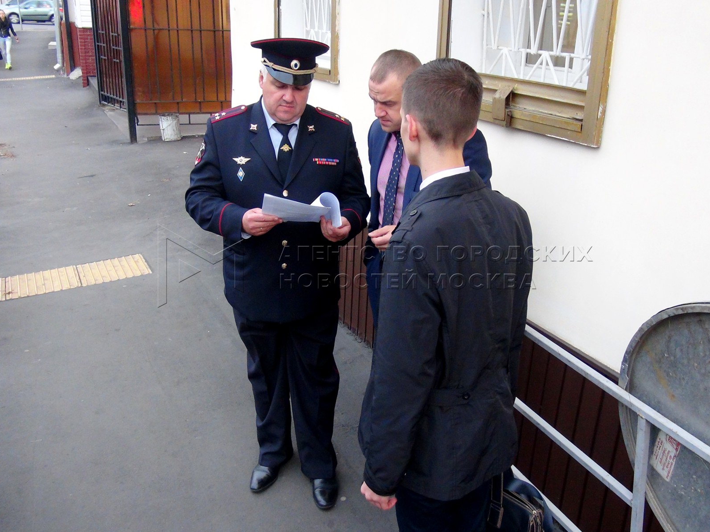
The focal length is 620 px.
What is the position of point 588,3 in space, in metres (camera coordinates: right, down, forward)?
(0.93, -1.04, 2.42)

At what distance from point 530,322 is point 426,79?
147 centimetres

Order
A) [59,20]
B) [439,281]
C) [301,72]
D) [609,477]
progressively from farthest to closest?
[59,20] → [301,72] → [609,477] → [439,281]

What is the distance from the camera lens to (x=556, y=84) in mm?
2523

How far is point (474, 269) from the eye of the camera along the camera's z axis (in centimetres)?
157

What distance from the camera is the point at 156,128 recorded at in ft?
37.2

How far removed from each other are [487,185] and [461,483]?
3.72 feet

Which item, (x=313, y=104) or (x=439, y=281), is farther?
(x=313, y=104)

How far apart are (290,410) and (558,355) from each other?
1.67m

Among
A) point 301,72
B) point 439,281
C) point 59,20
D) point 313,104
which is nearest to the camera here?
point 439,281

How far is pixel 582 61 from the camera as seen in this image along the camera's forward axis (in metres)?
2.49

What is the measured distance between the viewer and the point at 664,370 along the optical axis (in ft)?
5.51

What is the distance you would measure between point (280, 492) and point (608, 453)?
58.6 inches

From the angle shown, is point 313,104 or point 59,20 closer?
point 313,104

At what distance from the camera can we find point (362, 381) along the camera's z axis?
3915mm

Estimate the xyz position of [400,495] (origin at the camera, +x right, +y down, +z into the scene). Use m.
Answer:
(0.14, 0.70, 1.88)

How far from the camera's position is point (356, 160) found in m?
2.79

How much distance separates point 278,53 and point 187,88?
8565 mm

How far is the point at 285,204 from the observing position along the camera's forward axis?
2.24m

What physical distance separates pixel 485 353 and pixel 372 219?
4.54 feet

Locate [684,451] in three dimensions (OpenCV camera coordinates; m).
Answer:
(0.90, 0.51, 1.66)

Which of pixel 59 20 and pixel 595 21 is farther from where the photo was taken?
pixel 59 20

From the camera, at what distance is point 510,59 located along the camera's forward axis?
2903 mm
